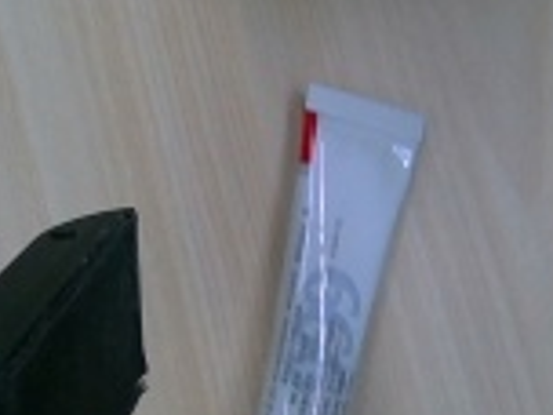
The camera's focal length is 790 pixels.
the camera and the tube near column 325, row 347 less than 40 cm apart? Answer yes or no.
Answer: Yes.
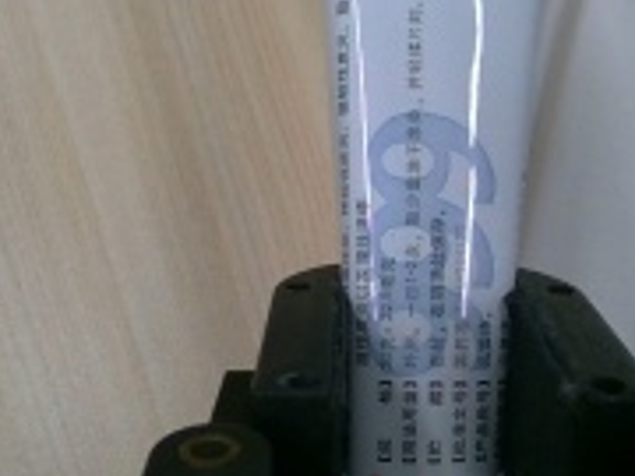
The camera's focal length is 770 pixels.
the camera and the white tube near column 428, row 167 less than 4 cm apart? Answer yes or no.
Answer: No.
